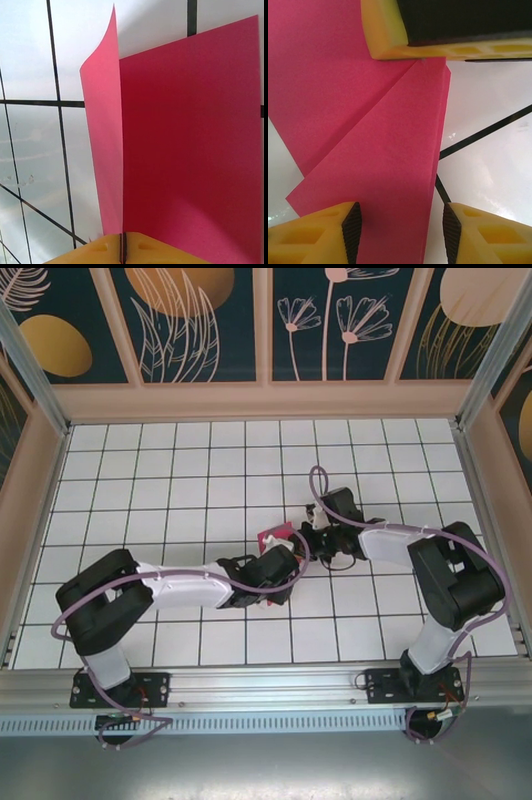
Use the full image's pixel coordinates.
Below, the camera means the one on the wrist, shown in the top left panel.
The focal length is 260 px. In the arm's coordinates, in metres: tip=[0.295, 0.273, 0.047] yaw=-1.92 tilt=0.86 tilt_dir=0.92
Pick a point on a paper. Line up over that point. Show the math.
Paper: pixel (190, 142)
Going straight down, the gripper lands at: (179, 216)
Error right in the image: about 0.005 m
Error up in the image: about 0.034 m
Image right, in the arm's axes = (cos(yaw), sin(yaw)) = (cos(-1.92), sin(-1.92)) = (-0.342, -0.940)
Image up, in the arm's axes = (-sin(yaw), cos(yaw)) = (0.940, -0.342)
Move = error right * image right + error up * image up = 0.005 * (-0.342, -0.940) + 0.034 * (0.940, -0.342) = (0.030, -0.016) m
Target = tip + move = (0.295, 0.273) + (0.030, -0.016) = (0.325, 0.257) m
Length of the move = sqrt(0.030^2 + (-0.016)^2) = 0.034 m
Lined up already (within 0.02 m)? 0.034 >= 0.02, so no
